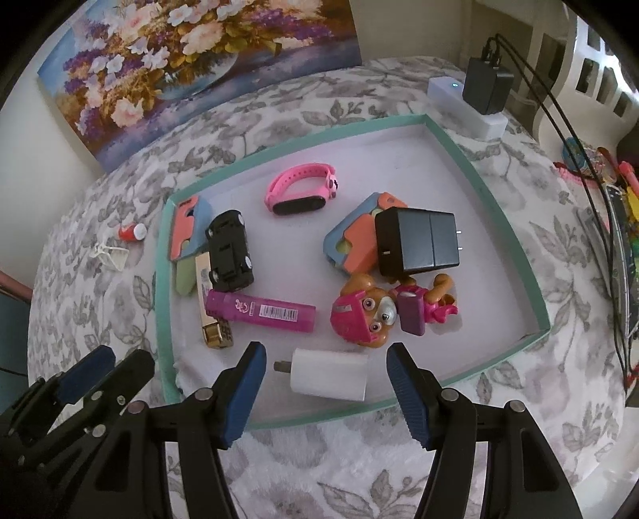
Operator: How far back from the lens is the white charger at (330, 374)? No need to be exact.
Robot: Its depth is about 13 centimeters.
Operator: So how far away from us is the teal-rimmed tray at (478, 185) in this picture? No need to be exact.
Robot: Somewhere near 17 centimeters.
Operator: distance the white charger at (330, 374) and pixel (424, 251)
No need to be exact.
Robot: About 9 centimeters.
